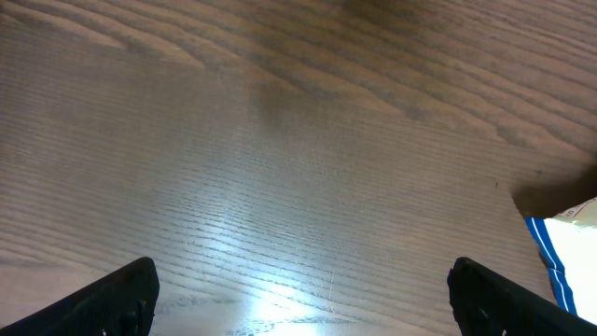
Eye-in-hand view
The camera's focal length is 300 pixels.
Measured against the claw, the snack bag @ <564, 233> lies right.
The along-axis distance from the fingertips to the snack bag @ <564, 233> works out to 140 mm.
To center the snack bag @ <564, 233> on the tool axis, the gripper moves 231 mm to the right and 94 mm down.
